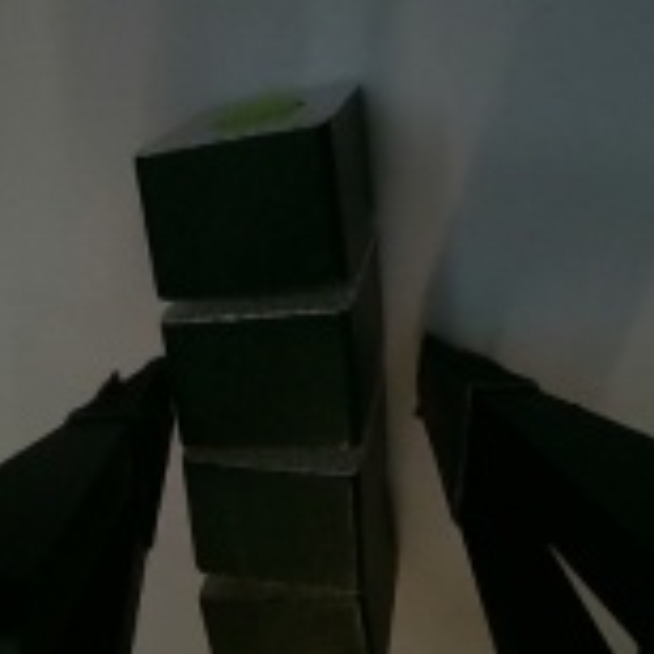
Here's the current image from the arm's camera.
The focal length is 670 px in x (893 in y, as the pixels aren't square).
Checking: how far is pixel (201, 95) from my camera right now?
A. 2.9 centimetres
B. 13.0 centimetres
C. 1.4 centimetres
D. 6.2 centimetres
B
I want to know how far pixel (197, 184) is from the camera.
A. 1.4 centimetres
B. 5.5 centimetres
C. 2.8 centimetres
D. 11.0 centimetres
D
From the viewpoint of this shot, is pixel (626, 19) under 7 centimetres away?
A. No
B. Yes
A
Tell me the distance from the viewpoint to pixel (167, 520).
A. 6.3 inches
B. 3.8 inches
A
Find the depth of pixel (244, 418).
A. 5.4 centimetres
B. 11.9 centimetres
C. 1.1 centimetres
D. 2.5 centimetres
B
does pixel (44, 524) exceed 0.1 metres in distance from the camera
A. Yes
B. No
B
